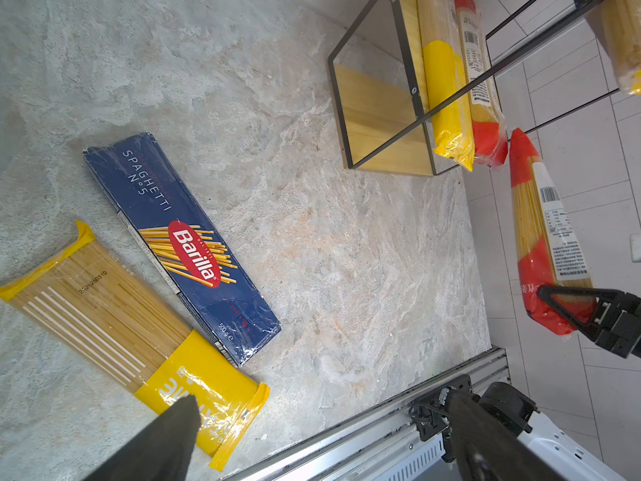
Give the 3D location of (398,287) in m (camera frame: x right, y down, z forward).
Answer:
(0.164, 0.095, 0.554)

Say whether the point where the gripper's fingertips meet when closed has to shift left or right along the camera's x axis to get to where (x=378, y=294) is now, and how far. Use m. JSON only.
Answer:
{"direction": "right", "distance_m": 0.110}

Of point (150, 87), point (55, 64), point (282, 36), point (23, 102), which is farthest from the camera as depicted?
point (282, 36)

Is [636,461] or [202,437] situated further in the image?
[636,461]

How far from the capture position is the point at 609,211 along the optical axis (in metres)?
0.601

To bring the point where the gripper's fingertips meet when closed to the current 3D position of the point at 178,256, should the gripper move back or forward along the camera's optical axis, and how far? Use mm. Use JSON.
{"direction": "forward", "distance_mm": 211}

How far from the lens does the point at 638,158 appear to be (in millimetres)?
573

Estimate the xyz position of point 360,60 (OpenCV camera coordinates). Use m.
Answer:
(0.093, -0.390, 0.638)

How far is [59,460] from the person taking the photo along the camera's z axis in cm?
24.4

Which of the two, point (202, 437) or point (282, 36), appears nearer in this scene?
point (202, 437)

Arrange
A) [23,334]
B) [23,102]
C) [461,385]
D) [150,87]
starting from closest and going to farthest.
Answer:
[23,334] → [23,102] → [150,87] → [461,385]

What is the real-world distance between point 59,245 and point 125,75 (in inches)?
8.11

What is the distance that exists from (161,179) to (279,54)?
1.062 ft

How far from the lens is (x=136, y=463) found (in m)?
0.060

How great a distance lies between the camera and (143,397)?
27.1 centimetres

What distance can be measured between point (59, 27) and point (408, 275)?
624mm

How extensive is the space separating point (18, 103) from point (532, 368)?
1.060 m

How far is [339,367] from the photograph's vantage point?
0.435 meters

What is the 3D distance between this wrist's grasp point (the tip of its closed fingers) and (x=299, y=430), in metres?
0.349

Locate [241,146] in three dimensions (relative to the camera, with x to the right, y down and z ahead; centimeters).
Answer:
(-11.9, -13.1, 41.3)

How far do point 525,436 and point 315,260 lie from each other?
43.5 centimetres

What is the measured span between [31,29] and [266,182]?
28.3 cm

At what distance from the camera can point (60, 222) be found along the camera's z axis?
0.281 metres

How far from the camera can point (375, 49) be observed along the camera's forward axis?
68.5cm

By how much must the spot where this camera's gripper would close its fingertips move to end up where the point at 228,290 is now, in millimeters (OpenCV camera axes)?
(-115, 4, 237)

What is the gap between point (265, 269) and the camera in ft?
1.301
